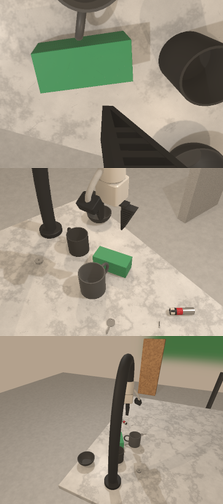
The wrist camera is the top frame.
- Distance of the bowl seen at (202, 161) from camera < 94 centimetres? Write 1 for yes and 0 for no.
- 1
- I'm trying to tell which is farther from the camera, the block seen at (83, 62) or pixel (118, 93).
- Pixel (118, 93).
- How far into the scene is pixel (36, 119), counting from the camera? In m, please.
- Around 0.360 metres.
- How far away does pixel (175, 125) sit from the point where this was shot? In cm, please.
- Around 40.0 centimetres.
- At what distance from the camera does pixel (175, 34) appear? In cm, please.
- Around 33.2 centimetres.
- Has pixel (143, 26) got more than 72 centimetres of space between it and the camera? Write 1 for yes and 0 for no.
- 0
